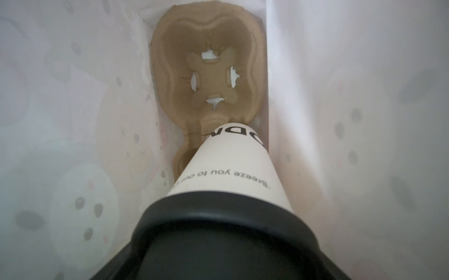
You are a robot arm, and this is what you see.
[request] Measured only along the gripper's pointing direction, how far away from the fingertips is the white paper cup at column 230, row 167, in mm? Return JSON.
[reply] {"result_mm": 8}
